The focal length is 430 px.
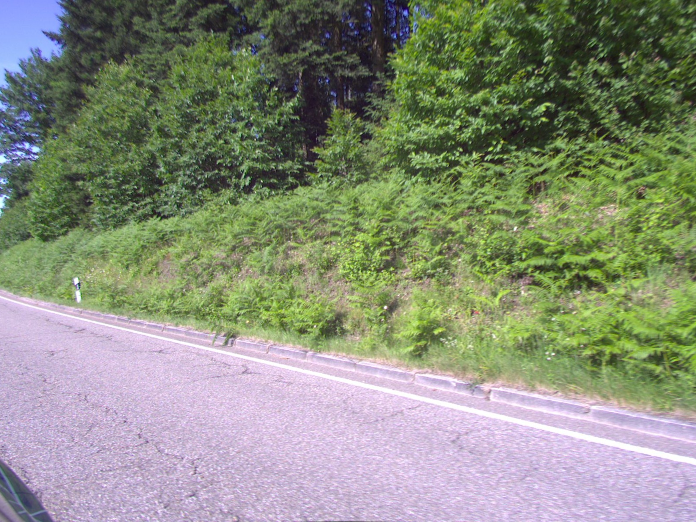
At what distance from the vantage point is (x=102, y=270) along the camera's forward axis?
18.2 m

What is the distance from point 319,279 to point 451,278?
2.94 metres

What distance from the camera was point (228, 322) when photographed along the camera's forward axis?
9.34m

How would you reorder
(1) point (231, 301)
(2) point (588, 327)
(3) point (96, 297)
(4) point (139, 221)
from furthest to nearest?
(4) point (139, 221)
(3) point (96, 297)
(1) point (231, 301)
(2) point (588, 327)

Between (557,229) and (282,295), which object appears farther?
(282,295)

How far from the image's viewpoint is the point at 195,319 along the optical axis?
10755 mm

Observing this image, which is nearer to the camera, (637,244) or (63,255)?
(637,244)

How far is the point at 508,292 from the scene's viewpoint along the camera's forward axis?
617cm

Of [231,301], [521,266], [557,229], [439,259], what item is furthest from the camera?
[231,301]

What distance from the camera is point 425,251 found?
766 cm

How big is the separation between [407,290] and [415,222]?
1.53 metres

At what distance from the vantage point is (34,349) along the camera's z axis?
8.71 m

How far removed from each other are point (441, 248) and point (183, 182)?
1266cm

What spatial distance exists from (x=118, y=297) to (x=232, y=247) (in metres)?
4.57

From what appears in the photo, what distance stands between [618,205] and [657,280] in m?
1.29

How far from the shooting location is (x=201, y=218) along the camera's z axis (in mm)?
14203

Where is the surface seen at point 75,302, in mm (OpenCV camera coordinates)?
(-10402, 1523, 16550)

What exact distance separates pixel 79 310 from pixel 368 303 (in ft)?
41.9

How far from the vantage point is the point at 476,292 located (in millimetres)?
6486

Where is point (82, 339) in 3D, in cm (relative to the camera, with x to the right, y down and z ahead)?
(-618, 177, 1011)

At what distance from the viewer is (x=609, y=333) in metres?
4.48

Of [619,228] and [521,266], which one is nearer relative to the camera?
[619,228]

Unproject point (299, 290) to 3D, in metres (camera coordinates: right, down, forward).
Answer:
(-1.02, 0.60, 9.08)
